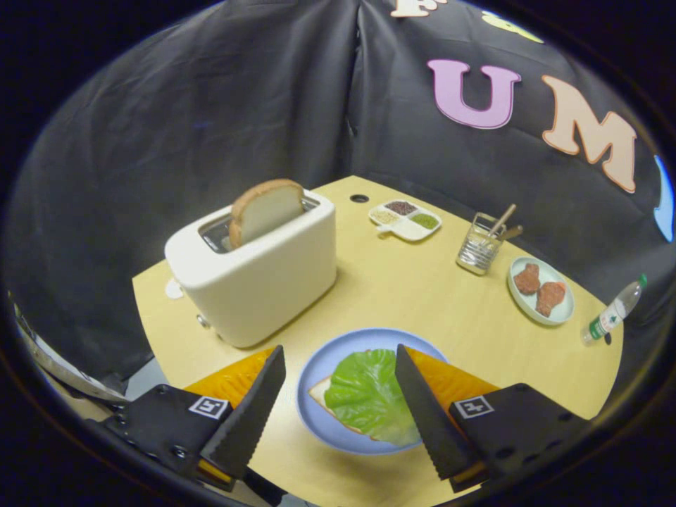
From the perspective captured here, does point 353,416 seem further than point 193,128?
No

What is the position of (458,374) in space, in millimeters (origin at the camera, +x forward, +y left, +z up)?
(92, -62, -71)

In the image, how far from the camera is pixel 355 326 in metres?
0.334

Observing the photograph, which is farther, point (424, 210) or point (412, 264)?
point (424, 210)

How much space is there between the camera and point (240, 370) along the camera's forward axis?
100mm

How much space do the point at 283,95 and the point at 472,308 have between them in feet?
2.771

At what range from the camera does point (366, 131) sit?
75.7cm

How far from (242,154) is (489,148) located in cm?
75.3

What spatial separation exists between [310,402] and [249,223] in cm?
24.3

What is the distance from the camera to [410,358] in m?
0.116

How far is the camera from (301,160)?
778 mm

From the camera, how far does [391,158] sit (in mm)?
786

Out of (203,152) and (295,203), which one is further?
(203,152)

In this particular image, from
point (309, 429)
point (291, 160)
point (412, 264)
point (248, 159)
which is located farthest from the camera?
point (291, 160)

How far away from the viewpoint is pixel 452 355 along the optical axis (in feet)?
0.930

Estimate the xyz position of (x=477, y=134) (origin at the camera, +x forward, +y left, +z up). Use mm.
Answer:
(512, -412, 418)

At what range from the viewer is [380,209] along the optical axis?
567mm

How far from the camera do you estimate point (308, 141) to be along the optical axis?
0.737 meters

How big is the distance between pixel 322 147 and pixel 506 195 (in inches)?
26.06

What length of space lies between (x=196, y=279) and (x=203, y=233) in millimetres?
88

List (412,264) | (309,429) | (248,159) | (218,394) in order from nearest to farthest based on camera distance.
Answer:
1. (218,394)
2. (309,429)
3. (412,264)
4. (248,159)

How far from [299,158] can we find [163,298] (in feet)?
2.223

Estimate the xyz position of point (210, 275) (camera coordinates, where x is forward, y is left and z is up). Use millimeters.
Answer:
(192, 120, -22)
